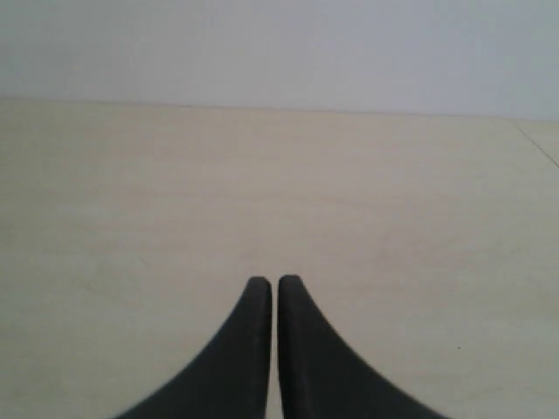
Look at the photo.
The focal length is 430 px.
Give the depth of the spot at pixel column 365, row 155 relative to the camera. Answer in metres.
The depth is 0.556 metres.
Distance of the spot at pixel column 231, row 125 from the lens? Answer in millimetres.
Maybe 615 millimetres.
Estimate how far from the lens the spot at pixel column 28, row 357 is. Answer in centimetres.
29.7 centimetres, roughly.
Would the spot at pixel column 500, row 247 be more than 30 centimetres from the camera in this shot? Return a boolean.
true
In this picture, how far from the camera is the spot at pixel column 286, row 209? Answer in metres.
The camera is 0.452 metres from the spot at pixel column 286, row 209.
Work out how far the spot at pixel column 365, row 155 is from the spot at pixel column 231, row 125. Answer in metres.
Straight line: 0.196 metres.
